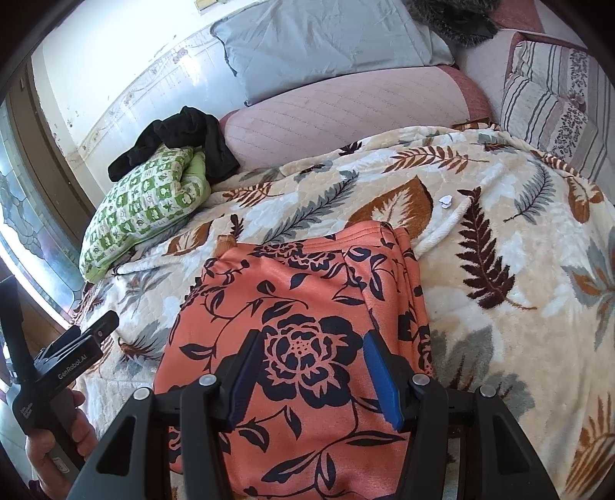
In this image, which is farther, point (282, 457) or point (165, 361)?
point (165, 361)

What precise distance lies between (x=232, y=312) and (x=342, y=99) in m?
0.530

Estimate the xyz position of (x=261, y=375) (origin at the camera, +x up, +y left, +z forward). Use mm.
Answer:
(-74, 35, 153)

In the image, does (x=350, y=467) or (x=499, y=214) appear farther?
(x=499, y=214)

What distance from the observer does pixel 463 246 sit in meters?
0.234

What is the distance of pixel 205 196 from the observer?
53.0 cm

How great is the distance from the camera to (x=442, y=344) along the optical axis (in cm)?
17.1

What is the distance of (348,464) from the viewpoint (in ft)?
0.297

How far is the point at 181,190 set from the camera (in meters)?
0.464

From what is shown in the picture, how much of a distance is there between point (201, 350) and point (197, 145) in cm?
62.8

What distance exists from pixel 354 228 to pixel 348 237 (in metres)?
0.012

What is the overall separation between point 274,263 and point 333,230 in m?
0.119

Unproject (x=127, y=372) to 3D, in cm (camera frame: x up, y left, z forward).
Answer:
(-15.5, 28.2, 25.3)

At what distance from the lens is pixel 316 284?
19.7cm

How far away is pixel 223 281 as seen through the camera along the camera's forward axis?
0.262 m

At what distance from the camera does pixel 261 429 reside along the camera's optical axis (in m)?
0.127

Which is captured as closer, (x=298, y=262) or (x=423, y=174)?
(x=298, y=262)
